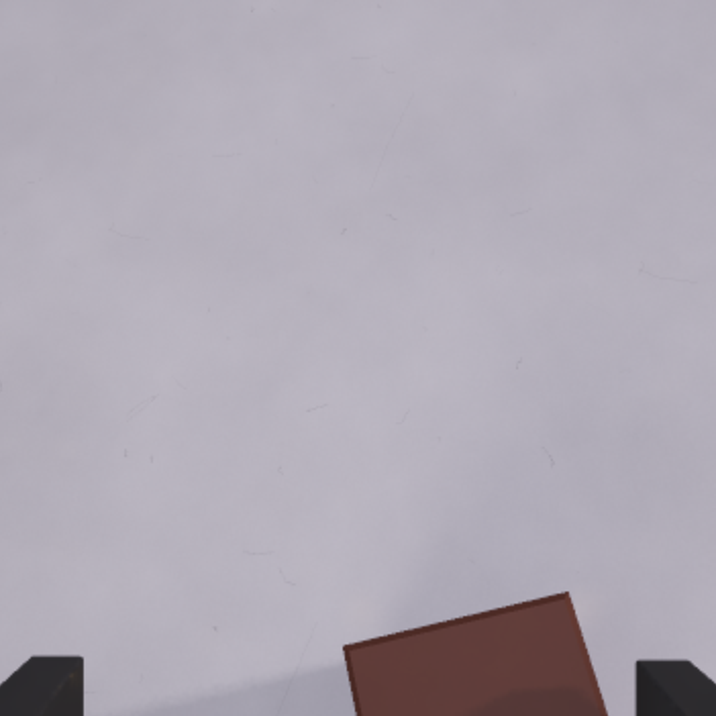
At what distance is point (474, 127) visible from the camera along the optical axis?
27.3 centimetres

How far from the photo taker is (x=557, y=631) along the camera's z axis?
173 mm

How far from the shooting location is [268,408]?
9.84 inches

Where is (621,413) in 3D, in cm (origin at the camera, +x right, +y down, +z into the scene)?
(6.9, 1.4, 23.3)

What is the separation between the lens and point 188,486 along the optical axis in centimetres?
24.5

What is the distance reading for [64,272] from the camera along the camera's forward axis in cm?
27.9

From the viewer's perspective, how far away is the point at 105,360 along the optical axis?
0.868ft

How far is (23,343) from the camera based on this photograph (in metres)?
0.272

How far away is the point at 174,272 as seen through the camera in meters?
0.272

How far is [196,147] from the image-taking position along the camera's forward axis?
288mm
